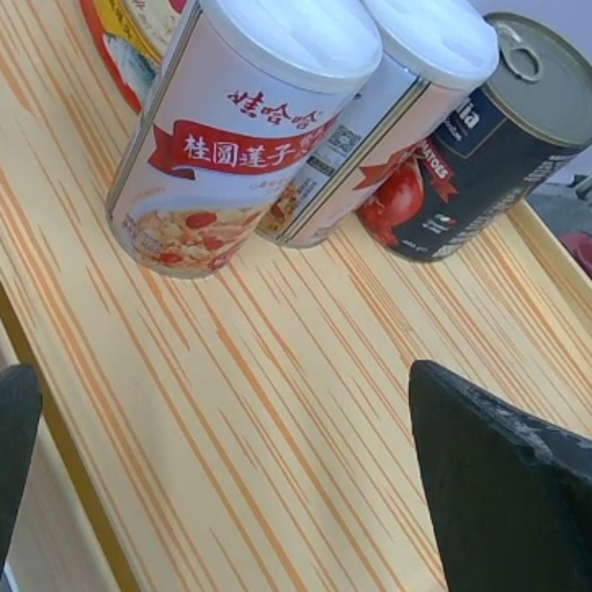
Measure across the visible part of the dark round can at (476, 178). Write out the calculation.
Physical size: about 12.3 cm
Endpoints: (422, 261), (567, 43)
Size in pixels = sqrt((567 - 422)^2 + (261 - 43)^2) = 262 px
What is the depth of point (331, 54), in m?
0.196
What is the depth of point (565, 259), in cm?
36.4
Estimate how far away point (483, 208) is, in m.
0.302
